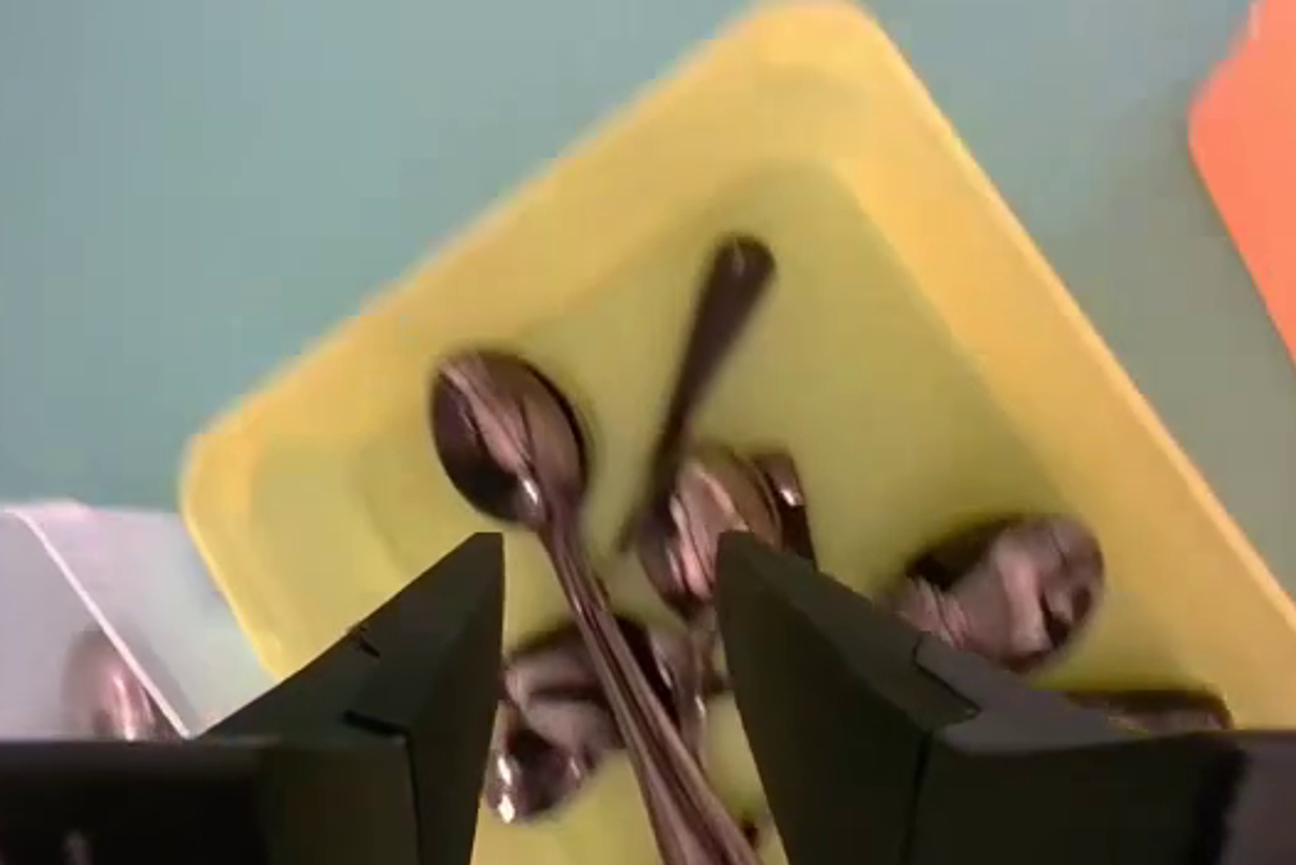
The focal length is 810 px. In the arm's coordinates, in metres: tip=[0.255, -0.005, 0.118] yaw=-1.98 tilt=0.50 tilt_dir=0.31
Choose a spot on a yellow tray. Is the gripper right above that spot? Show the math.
Yellow tray: pixel (890, 210)
Going straight down, the gripper lands at: (735, 517)
Error right in the image ~ 0.038 m
Error up in the image ~ 0.078 m
Image right, in the arm's axes = (cos(yaw), sin(yaw)) = (cos(-1.98), sin(-1.98)) = (-0.398, -0.917)
Image up, in the arm's axes = (-sin(yaw), cos(yaw)) = (0.917, -0.398)
Move = error right * image right + error up * image up = 0.038 * (-0.398, -0.917) + 0.078 * (0.917, -0.398) = (0.056, -0.066) m
New position = tip + move = (0.255, -0.005) + (0.056, -0.066) = (0.311, -0.071) m
Distance to move = sqrt(0.056**2 + (-0.066)**2) = 0.087 m
Lined up (within 0.02 m)? 0.087 >= 0.02, so no
